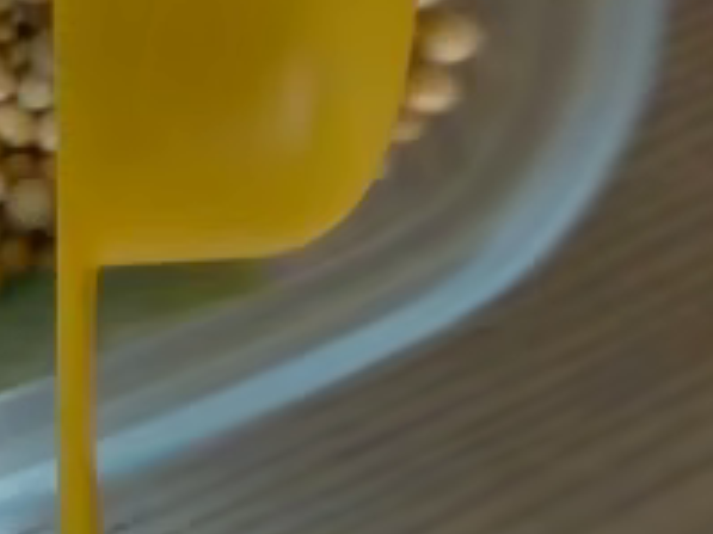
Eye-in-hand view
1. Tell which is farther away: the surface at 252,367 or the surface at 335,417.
the surface at 335,417
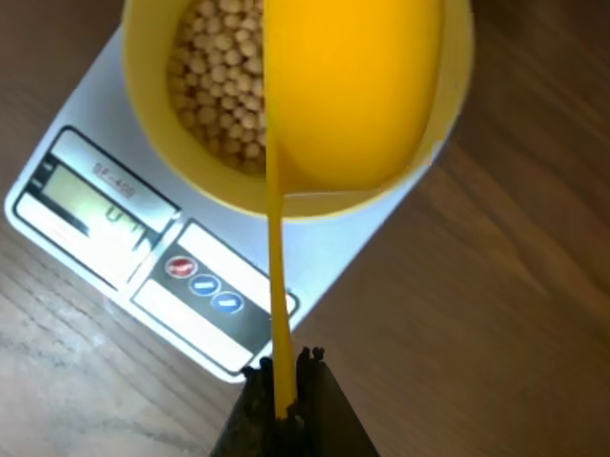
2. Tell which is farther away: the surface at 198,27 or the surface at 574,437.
the surface at 574,437
